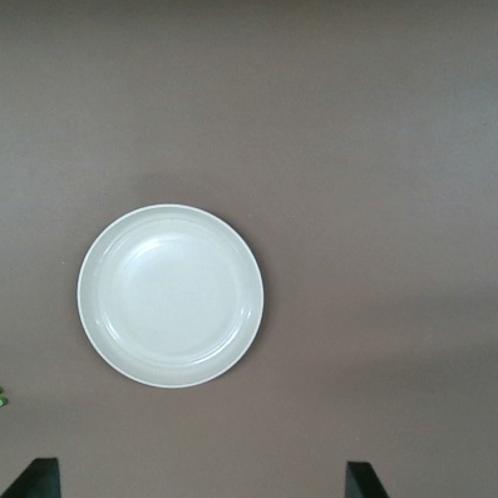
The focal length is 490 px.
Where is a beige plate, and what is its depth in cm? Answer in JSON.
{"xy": [171, 295], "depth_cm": 53.9}
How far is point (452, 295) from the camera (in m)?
0.544
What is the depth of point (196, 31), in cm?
50.4
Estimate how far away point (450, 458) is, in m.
0.573
